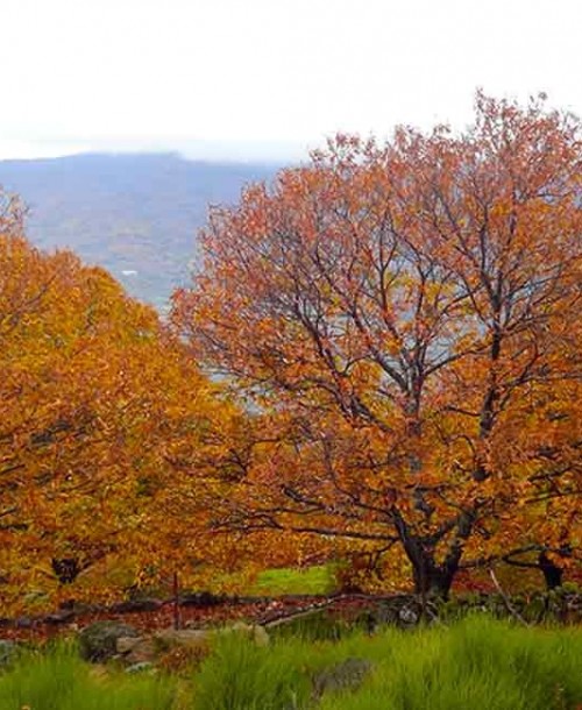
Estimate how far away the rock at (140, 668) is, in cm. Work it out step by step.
Edge pixels: (126, 669), (154, 666)
Real size ≈ 32.9 cm
Size in pixels = √((154 - 126)² + (669 - 666)²) = 28 px
Focal length ≈ 790 px
Depth = focal length × real size / size in pixels = 790 × 32.9 / 28 = 928.2 cm
